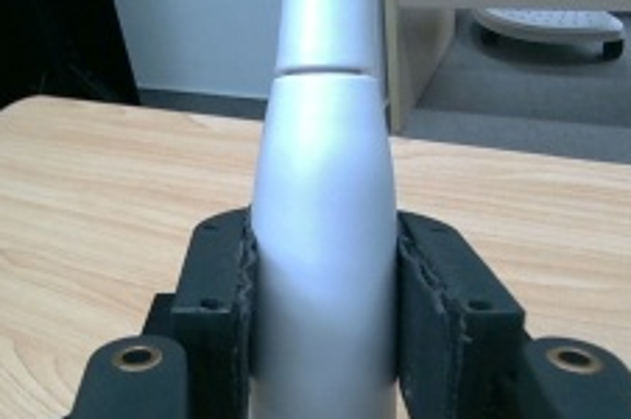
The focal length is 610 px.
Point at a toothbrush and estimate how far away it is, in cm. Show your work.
Position in the image: (322, 236)
Edges: (252, 223), (395, 223)
Size in pixels = 395 - 252 = 143 px
Physical size ~ 2.2 cm
Depth = focal length * physical size / size in pixels = 610 * 2.2 / 143 = 9.4 cm
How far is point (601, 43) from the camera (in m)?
1.69
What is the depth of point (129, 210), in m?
0.40
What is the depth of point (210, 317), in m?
0.07
